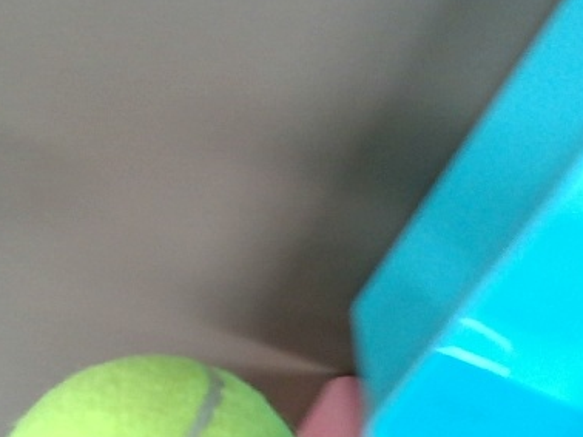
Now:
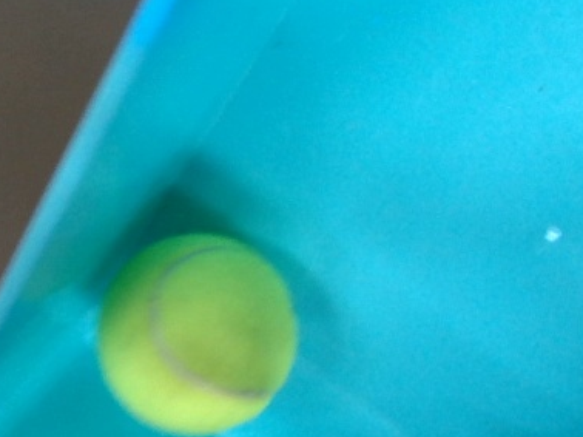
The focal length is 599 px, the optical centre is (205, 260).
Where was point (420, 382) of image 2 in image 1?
out of view
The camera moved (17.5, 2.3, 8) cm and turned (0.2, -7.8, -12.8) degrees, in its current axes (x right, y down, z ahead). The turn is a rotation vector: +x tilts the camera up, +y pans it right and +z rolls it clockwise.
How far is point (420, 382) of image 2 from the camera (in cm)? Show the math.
Match in image 1: out of view, so can't triangulate
Depth by eye ≈ 23.3 cm
